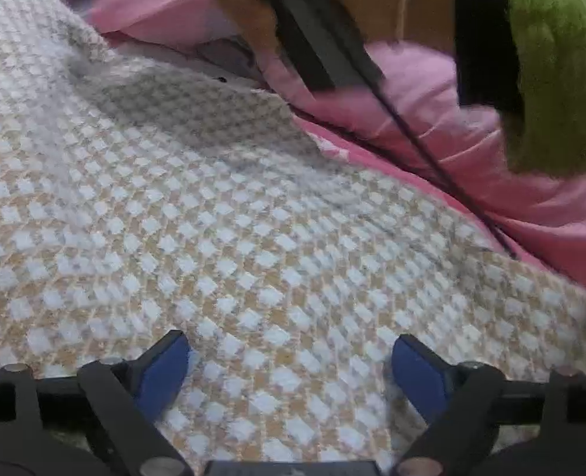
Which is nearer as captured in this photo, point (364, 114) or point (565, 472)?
point (565, 472)

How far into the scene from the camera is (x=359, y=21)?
212 millimetres

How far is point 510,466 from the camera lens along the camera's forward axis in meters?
0.056

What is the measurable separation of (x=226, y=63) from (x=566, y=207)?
15.43 inches

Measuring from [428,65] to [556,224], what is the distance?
0.191 m

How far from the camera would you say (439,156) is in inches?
14.91

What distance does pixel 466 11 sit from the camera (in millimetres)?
184

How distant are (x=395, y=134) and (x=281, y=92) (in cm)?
14.0

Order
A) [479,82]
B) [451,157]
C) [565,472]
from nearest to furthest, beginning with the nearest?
1. [565,472]
2. [479,82]
3. [451,157]

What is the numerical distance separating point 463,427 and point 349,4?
8.21 inches

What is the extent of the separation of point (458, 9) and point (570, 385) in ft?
0.603

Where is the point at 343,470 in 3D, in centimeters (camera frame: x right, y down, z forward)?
(0.8, 3.6, 6.1)

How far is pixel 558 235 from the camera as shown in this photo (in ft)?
1.143

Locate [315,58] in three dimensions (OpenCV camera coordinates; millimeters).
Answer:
(12, -91, 207)

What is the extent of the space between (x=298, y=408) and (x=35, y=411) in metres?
0.082

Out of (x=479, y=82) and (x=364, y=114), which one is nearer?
(x=479, y=82)

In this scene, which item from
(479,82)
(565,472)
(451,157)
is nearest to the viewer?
(565,472)

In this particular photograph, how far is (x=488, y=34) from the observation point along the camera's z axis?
0.606 ft

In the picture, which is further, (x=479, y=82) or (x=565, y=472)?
(x=479, y=82)

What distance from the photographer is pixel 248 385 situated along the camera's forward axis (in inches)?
5.22

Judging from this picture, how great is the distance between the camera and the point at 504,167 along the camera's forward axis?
1.146 ft

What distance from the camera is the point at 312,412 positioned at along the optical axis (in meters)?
0.131

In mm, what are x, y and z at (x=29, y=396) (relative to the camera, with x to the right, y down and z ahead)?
(-56, 34, 76)
